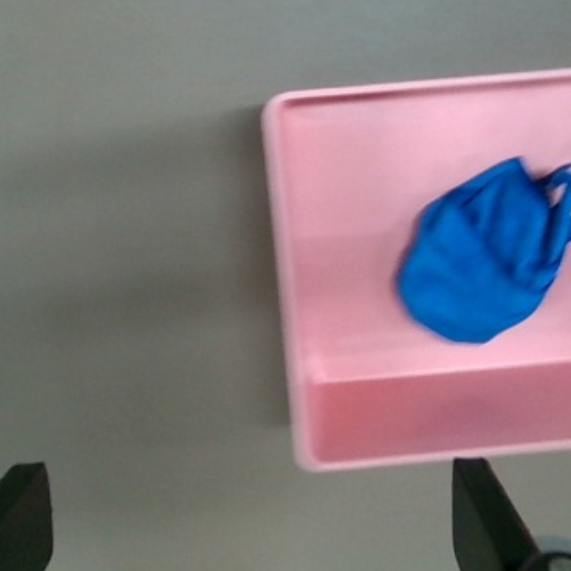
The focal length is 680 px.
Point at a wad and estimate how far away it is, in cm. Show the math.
Position in the image: (487, 249)
Opposite edges: (439, 336), (528, 173)
Size in the image = √((528 - 439)² + (336 - 173)²) = 186 px
Physical size ≈ 13.4 cm
Distance = focal length · physical size / size in the image = 680 · 13.4 / 186 = 49.0 cm
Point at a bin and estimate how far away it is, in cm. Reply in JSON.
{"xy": [288, 277], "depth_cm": 42.1}
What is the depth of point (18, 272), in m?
0.51
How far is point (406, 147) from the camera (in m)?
0.49
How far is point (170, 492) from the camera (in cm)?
55.5
